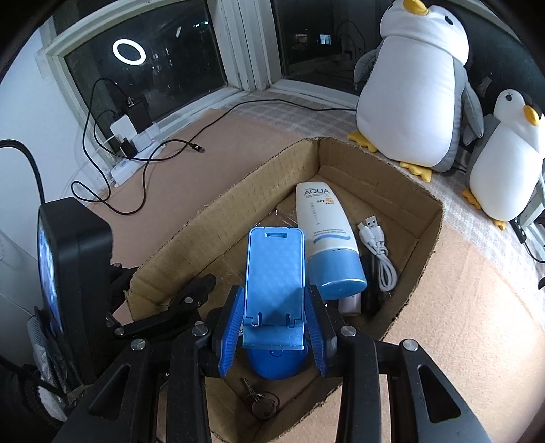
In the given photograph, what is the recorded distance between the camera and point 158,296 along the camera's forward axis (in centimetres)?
18.0

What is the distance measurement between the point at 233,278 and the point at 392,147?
0.272 meters

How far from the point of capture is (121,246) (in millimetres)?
252

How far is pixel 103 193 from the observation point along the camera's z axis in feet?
1.057

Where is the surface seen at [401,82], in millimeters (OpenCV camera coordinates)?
(162, -195, 176)

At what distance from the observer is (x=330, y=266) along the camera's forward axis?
0.145m

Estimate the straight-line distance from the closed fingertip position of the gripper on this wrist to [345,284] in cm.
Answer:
5.0

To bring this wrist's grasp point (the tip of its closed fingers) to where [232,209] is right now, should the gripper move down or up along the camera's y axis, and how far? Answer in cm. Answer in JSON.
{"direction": "up", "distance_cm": 6.3}

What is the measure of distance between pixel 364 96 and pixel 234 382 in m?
0.389

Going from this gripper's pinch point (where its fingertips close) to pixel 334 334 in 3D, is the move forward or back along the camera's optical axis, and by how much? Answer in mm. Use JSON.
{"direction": "back", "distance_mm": 54}

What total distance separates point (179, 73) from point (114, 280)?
1.632 ft

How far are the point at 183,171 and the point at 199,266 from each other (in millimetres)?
194

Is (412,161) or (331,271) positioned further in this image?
(412,161)

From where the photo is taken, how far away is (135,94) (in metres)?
0.315

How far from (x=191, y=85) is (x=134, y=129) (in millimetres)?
204

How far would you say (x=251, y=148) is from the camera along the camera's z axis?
319mm

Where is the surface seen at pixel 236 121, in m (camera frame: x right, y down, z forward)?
(-0.077, -0.236, 0.380)

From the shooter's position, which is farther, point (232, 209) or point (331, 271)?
point (232, 209)

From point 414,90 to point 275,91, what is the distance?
1.275ft

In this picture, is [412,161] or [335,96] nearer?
[412,161]

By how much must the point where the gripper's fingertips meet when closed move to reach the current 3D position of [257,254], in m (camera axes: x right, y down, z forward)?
(-0.011, -0.025, 0.000)

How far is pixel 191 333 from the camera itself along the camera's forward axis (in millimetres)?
74

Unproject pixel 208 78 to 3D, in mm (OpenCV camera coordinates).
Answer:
(-175, -420, 423)

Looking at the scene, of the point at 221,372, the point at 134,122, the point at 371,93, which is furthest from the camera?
the point at 134,122

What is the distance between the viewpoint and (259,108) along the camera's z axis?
411mm

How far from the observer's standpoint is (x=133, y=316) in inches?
5.07

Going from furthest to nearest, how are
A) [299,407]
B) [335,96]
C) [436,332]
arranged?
1. [335,96]
2. [436,332]
3. [299,407]
